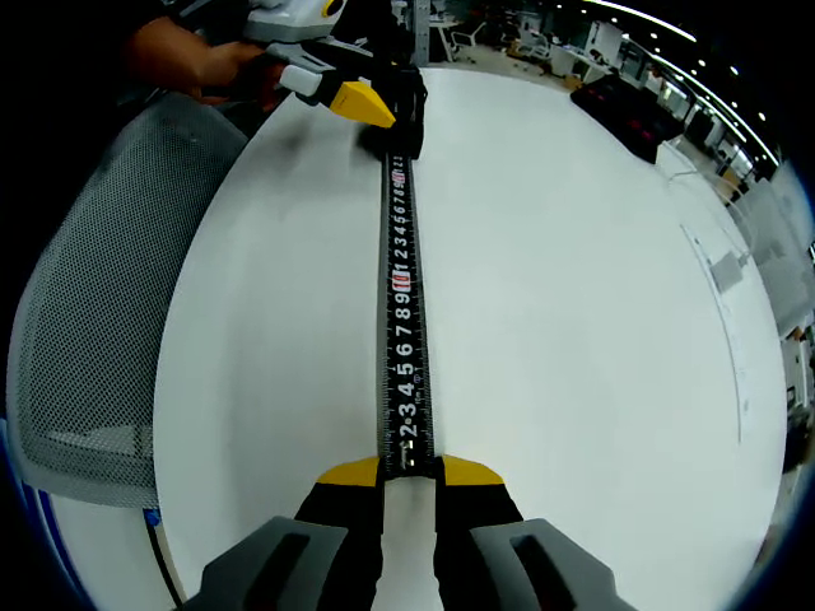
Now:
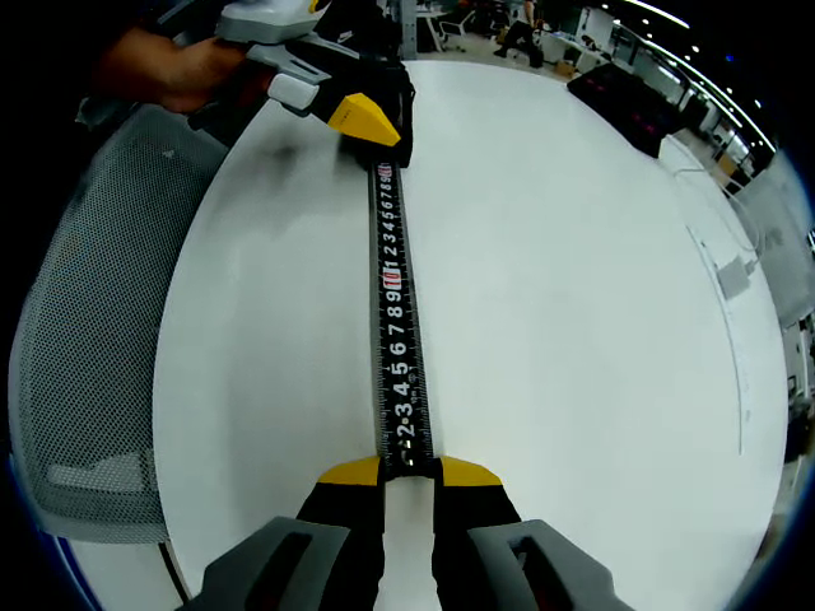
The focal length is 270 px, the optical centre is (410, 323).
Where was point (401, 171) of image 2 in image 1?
[412, 167]
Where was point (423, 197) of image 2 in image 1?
[431, 191]
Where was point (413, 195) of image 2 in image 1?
[423, 193]
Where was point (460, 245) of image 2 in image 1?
[464, 234]
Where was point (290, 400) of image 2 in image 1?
[295, 368]
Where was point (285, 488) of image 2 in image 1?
[282, 457]
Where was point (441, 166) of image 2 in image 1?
[449, 164]
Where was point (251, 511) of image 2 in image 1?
[244, 482]
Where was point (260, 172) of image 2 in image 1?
[277, 162]
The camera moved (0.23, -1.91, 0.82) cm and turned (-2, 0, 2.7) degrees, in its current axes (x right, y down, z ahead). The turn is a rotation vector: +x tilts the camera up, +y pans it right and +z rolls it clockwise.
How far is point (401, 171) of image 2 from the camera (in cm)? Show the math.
Same point in image 1: (412, 167)
Lens distortion: too large to triangulate
Estimated depth ~ 19.3 cm
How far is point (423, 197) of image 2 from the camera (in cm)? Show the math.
Same point in image 1: (431, 191)
Lens distortion: too large to triangulate
Estimated depth ~ 18.2 cm
